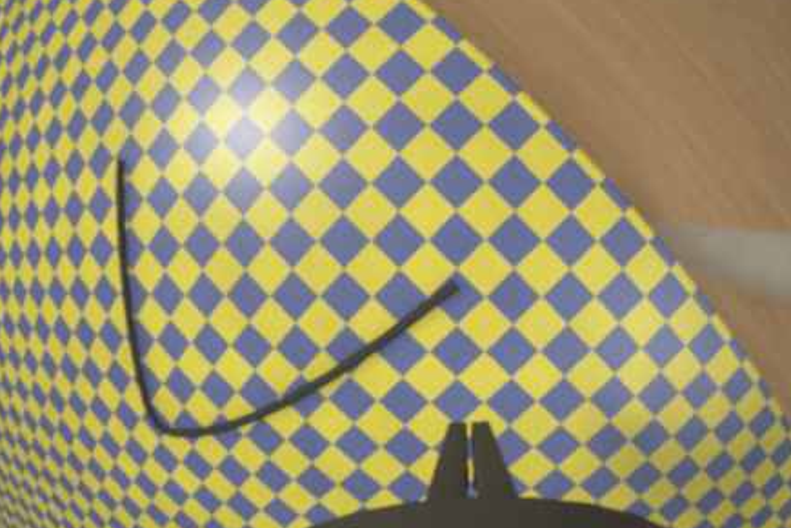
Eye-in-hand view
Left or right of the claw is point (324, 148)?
Left.

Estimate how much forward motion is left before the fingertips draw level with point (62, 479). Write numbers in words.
Nine centimetres.

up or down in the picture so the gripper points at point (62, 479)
Down.

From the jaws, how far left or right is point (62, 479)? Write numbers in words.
Left thirty-six centimetres.

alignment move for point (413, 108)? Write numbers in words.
Left three centimetres / up twelve centimetres.

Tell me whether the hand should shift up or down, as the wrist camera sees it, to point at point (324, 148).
Up.

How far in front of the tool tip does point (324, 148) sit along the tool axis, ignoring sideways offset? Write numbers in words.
Nine centimetres.

